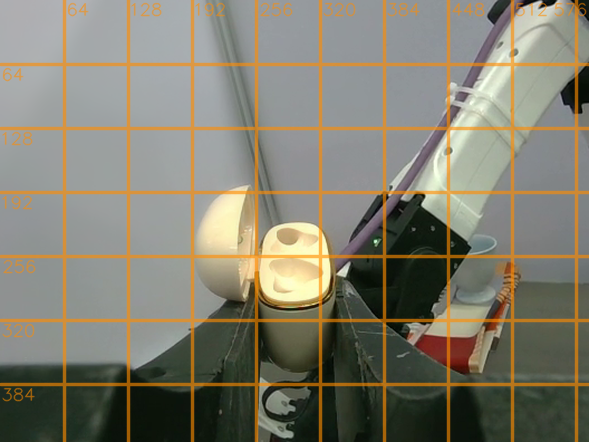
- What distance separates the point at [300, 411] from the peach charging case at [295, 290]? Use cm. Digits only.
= 27.3
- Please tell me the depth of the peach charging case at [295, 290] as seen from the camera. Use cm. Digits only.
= 11.9
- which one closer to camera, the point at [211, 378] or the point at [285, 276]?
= point at [211, 378]
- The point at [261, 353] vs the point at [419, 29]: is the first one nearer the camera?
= Yes.
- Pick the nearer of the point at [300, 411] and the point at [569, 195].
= point at [300, 411]
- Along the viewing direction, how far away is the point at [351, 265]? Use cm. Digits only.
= 34.8
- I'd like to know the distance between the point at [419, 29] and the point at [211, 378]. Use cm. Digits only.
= 83.9
